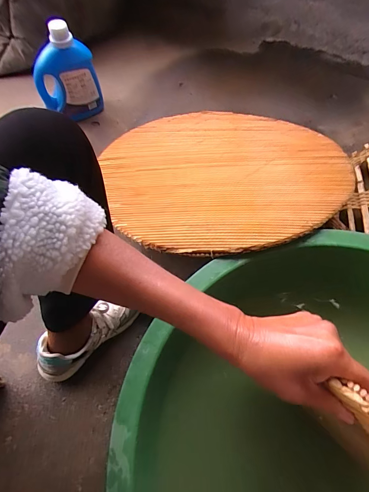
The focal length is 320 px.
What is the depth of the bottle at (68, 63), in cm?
97.6
